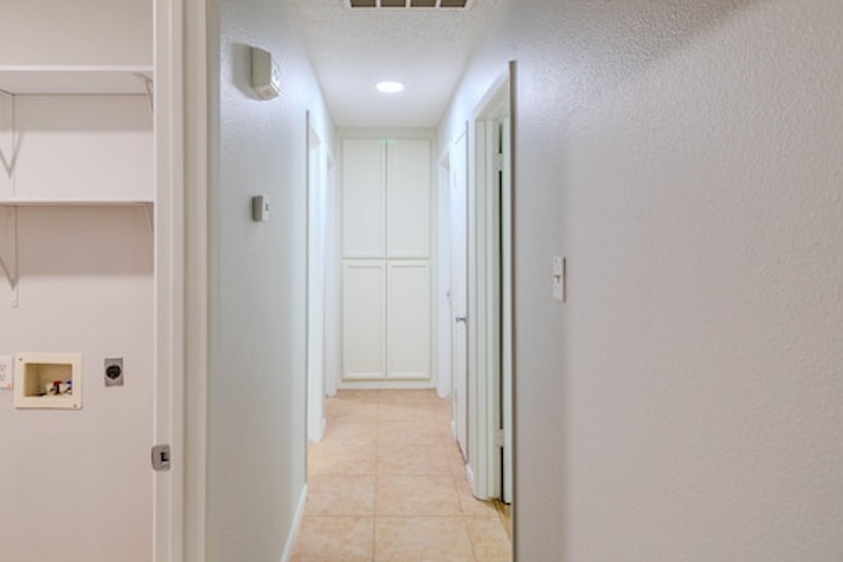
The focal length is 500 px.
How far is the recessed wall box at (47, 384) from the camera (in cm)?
194.8
